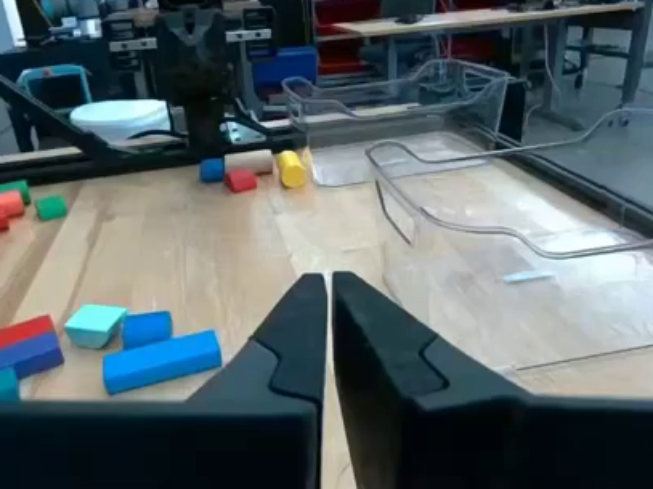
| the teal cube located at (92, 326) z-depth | 37.1 centimeters |
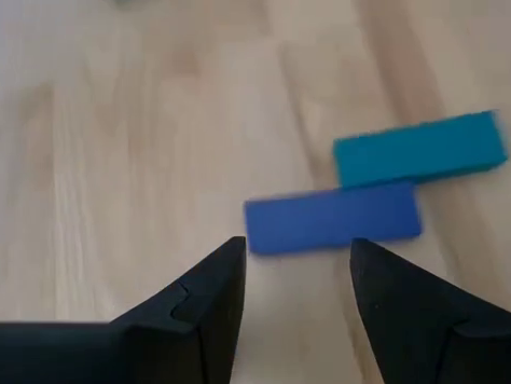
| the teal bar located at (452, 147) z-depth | 15.0 centimeters |
